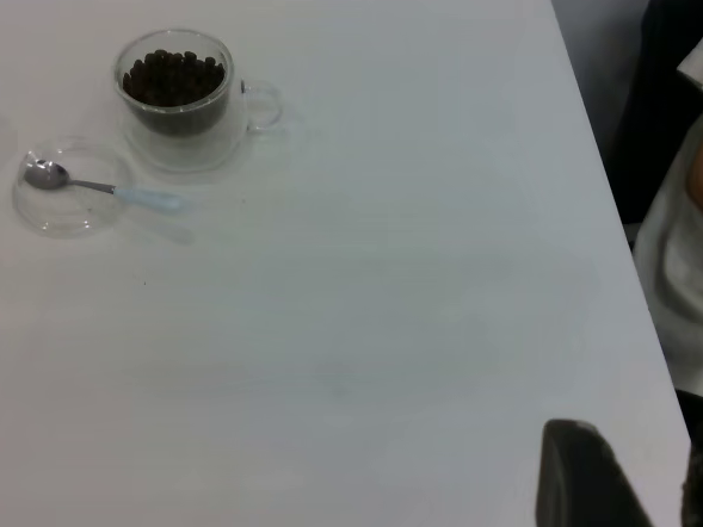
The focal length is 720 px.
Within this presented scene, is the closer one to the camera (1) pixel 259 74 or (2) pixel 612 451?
(2) pixel 612 451

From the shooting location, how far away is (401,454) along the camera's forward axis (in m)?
0.473

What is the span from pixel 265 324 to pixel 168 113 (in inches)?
6.52

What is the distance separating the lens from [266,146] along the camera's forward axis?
1.984 feet

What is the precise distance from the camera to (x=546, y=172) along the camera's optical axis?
60.5 centimetres

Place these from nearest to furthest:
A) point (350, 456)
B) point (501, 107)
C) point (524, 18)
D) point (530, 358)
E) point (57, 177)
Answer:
1. point (350, 456)
2. point (530, 358)
3. point (57, 177)
4. point (501, 107)
5. point (524, 18)

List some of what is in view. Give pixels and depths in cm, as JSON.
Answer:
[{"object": "cup lid", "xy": [63, 200], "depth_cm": 56.3}, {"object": "desk", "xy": [398, 339], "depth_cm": 51.7}, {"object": "coffee cup", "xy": [176, 94], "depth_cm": 54.0}, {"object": "blue spoon", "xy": [98, 188], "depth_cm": 57.0}]

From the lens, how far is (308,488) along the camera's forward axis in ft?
1.505

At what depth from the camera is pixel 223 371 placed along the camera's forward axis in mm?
497

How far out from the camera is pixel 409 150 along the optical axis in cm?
61.0

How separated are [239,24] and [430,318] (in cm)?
34.3

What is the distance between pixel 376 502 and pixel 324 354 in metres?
0.106

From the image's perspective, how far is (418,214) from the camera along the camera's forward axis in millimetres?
576

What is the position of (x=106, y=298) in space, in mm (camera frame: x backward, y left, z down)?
(-521, 174, 25)

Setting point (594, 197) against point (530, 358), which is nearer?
point (530, 358)

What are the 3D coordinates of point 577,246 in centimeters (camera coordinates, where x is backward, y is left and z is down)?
(-56.7, -17.6, -1.3)

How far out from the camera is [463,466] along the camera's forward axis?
0.471 metres

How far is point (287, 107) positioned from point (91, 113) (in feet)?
0.531
